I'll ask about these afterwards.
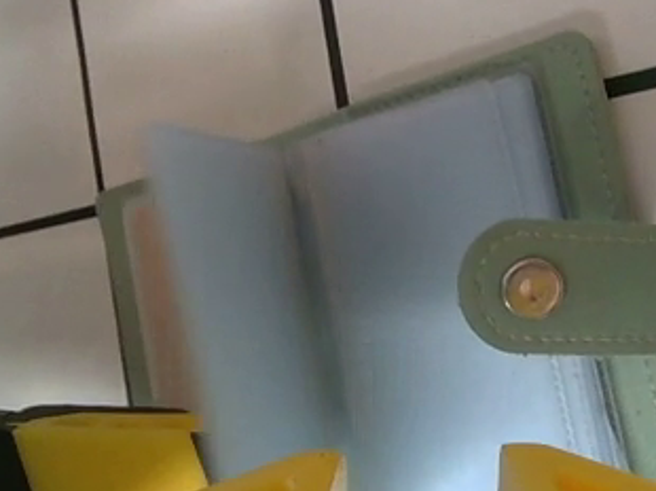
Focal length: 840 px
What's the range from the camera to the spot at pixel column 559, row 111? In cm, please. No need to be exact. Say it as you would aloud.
Sixteen centimetres.

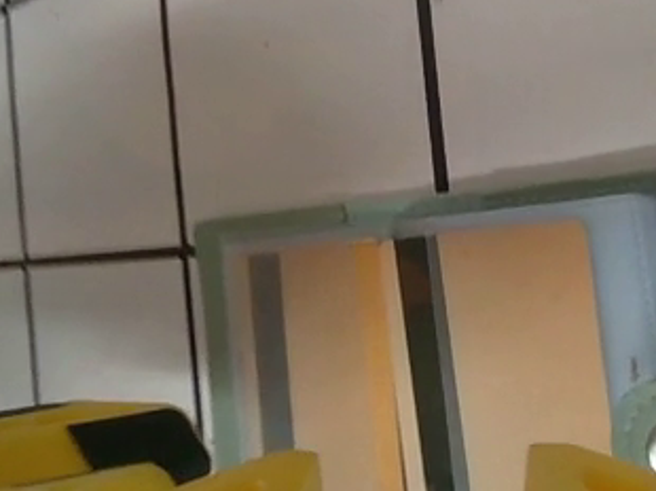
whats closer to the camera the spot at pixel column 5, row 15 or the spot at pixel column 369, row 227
The spot at pixel column 369, row 227.

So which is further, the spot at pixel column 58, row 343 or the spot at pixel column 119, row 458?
The spot at pixel column 58, row 343.

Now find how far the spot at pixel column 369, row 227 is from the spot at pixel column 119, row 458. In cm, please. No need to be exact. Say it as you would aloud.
Eight centimetres.

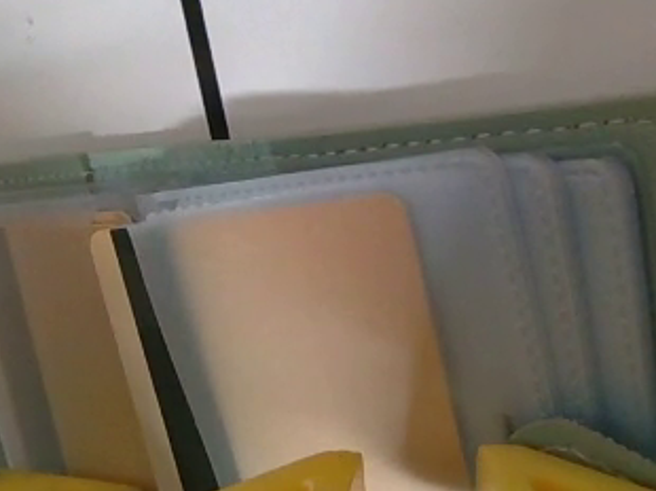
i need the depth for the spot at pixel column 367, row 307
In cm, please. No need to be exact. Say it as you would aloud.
Ten centimetres.

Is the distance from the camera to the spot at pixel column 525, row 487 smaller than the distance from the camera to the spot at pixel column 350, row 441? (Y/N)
Y.

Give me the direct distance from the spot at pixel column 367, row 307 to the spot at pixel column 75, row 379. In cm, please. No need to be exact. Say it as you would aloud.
Seven centimetres.

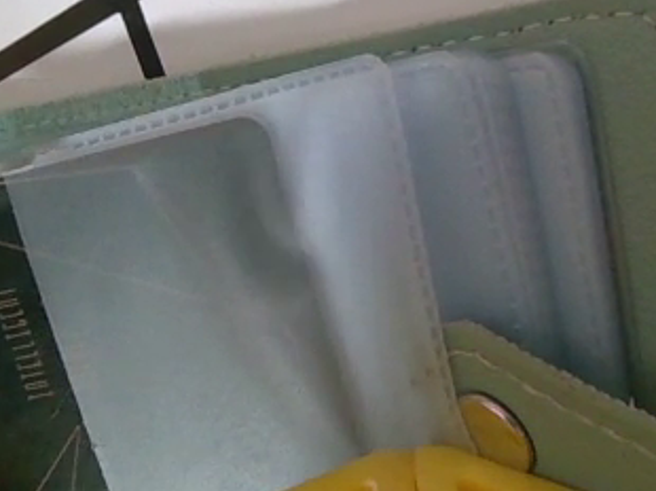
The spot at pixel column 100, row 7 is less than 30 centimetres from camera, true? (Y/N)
Y.

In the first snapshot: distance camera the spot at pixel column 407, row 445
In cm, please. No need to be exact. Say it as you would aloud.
Eighteen centimetres.

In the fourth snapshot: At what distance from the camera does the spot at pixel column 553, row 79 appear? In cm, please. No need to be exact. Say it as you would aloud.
Seven centimetres.

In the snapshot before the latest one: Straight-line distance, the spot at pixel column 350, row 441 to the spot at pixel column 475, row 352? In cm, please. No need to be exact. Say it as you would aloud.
Two centimetres.

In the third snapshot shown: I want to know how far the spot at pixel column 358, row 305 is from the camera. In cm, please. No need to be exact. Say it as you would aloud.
Ten centimetres.

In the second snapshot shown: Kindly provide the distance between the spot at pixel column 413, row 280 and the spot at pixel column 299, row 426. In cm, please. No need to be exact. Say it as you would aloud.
Five centimetres.

